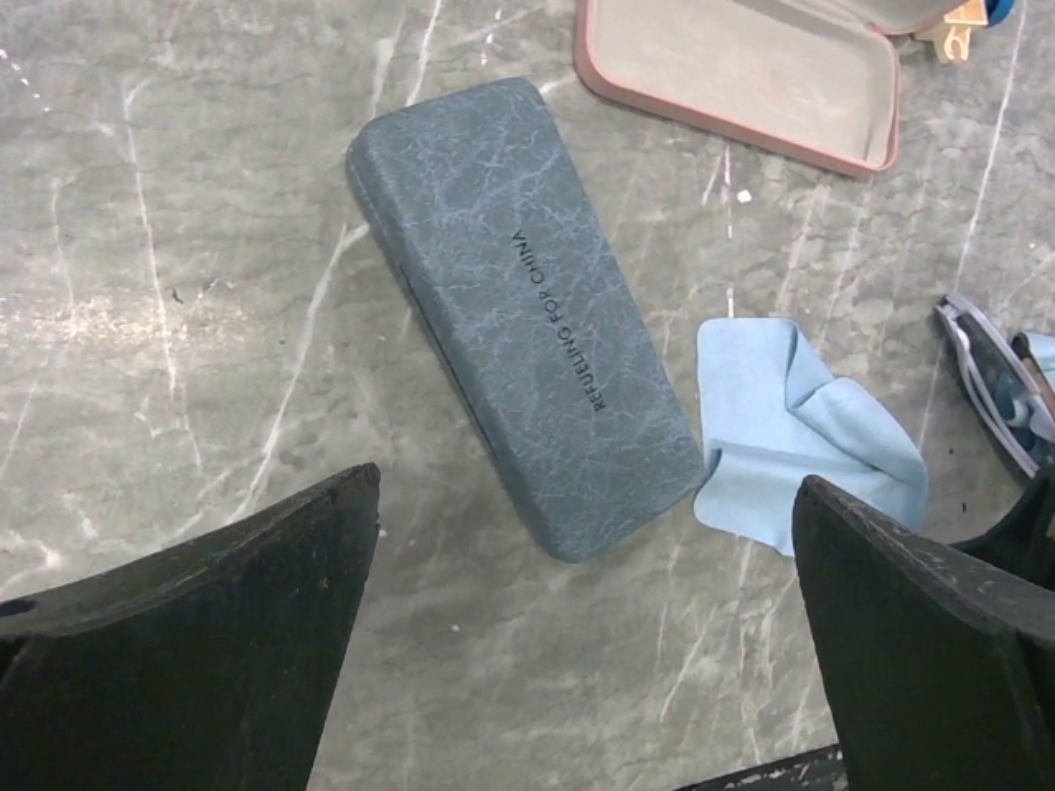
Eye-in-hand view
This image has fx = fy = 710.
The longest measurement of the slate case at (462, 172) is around 15.8 centimetres.
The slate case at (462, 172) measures 6.9 centimetres across.
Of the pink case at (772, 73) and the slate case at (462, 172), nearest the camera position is the slate case.
